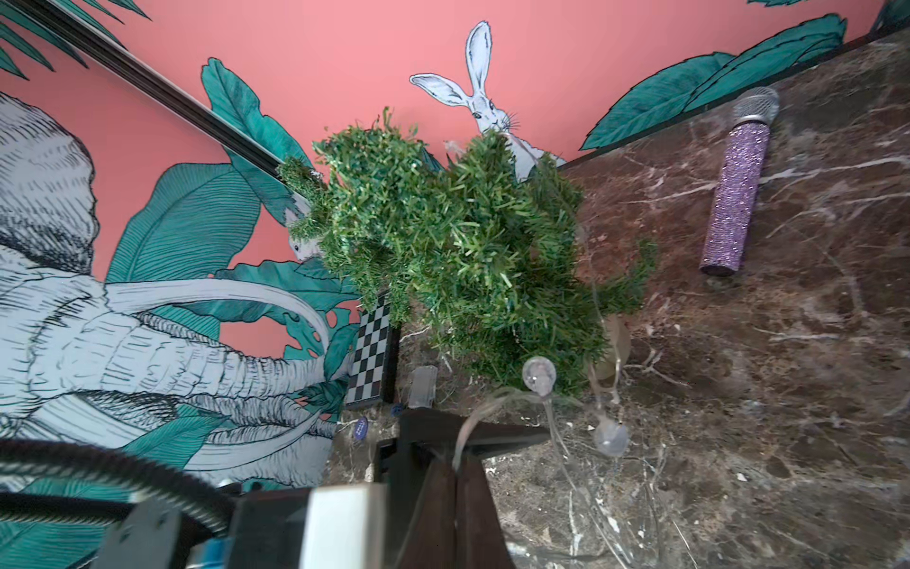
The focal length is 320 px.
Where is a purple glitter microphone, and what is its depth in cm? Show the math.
Pixel: (756, 107)
Edges: (715, 275), (761, 86)
Size in pixels = sqrt((761 - 715)^2 + (275 - 86)^2) = 195 px
Physical size ≈ 23.6 cm
Depth = focal length * physical size / size in pixels = 320 * 23.6 / 195 = 38.7 cm
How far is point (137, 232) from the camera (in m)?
0.63
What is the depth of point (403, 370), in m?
0.73
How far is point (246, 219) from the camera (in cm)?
77.8
